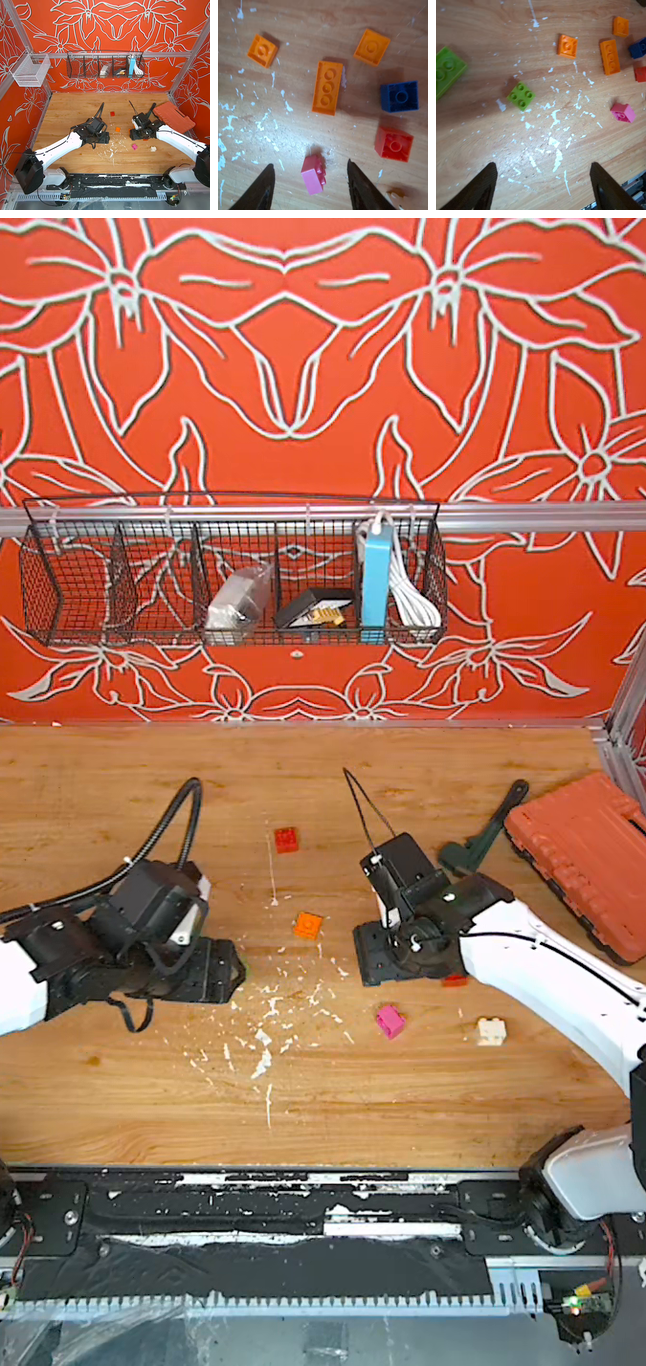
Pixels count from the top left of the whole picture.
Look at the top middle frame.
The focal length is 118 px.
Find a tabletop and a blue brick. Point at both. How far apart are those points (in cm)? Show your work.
Tabletop: pixel (310, 21), depth ≈ 16.4 cm
Blue brick: pixel (399, 96), depth ≈ 14.2 cm
Offset in the image plane ≈ 14.6 cm
Depth offset = 16.4 − 14.2 = 2.2 cm
Total distance = √(offset in the image plane² + depth offset²) = √(14.6² + 2.2²) = 14.8 cm
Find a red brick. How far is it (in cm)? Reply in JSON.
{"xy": [394, 144], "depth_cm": 14.8}
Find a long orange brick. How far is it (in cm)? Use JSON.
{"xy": [327, 88], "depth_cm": 15.9}
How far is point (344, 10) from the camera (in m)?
0.157
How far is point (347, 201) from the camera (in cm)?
18.2
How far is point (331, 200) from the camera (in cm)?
18.5
